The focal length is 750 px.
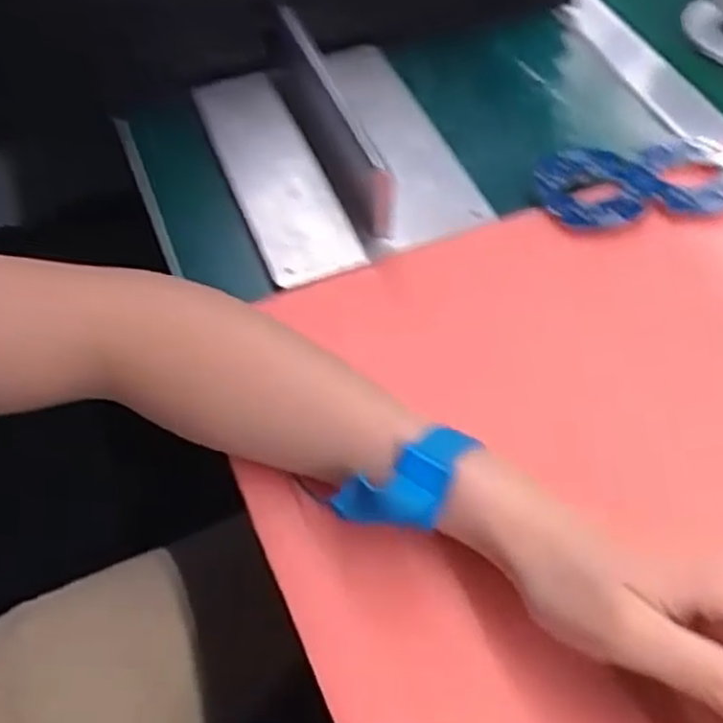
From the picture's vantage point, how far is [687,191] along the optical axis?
457 mm

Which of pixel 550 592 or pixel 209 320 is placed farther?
pixel 209 320

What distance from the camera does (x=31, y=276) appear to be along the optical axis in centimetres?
34.6

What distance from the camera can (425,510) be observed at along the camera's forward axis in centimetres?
30.4

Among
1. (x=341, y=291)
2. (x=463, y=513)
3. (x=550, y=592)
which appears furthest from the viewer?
(x=341, y=291)

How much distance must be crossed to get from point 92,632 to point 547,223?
0.43 meters

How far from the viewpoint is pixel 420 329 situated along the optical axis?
17.45 inches

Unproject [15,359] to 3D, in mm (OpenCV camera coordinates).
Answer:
(-152, -1, 336)

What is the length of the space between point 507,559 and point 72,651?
384 mm

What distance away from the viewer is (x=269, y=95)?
53.1 centimetres

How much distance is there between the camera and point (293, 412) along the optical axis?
343 mm

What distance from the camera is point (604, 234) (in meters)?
0.45

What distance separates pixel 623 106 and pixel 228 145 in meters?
0.28

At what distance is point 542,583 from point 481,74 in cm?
40.6

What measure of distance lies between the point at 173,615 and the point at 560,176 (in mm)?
414

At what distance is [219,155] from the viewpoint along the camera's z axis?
50.8cm

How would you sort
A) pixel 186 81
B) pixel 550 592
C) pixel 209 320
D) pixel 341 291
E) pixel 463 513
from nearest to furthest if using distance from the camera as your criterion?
pixel 550 592 < pixel 463 513 < pixel 209 320 < pixel 341 291 < pixel 186 81

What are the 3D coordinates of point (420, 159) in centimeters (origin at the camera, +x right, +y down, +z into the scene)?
(3.8, -13.1, 49.0)

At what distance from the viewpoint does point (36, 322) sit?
1.110 ft

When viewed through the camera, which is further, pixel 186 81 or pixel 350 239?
pixel 186 81

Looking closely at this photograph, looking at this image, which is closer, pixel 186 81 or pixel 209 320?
pixel 209 320

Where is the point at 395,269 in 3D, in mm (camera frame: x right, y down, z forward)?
(20, -53, 436)

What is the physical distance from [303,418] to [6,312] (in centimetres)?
13.7
